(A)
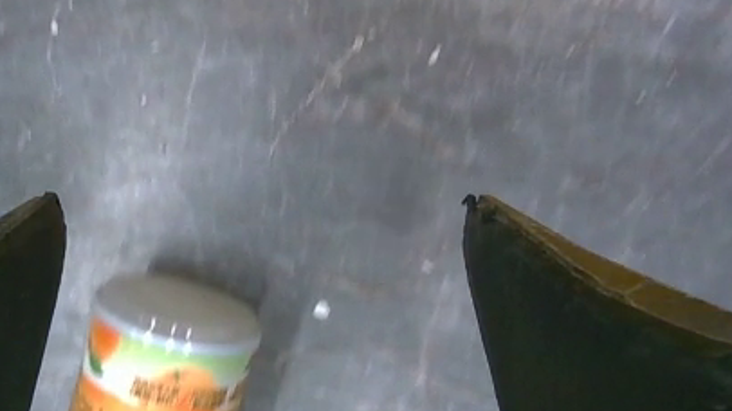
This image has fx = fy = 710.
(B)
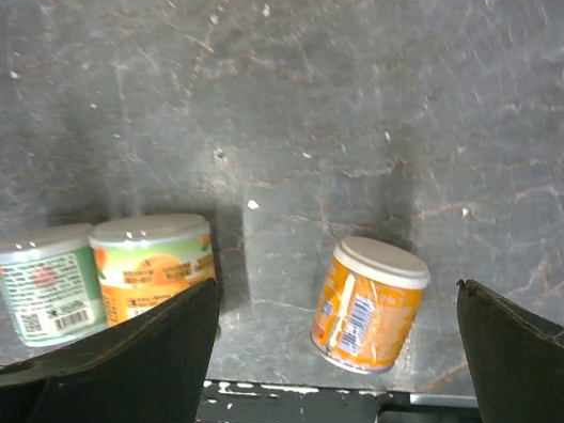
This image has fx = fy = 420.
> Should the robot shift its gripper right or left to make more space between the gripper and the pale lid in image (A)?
Right
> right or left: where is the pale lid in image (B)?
Right
